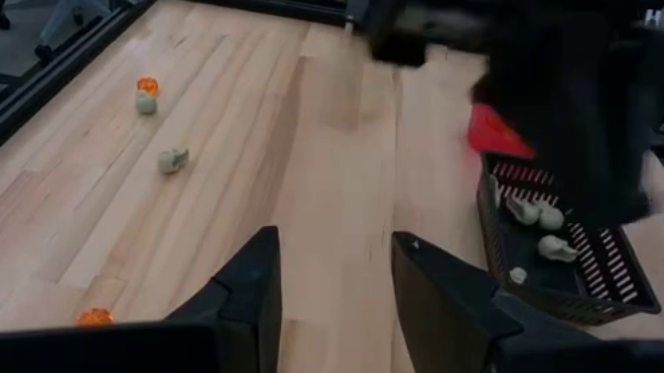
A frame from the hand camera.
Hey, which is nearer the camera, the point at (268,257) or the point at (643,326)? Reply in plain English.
That would be the point at (268,257).

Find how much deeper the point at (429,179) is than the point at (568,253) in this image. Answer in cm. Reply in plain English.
6.4 cm more distance.

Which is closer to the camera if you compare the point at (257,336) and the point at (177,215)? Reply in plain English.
The point at (257,336) is closer to the camera.

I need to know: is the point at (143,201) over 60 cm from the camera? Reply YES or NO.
NO

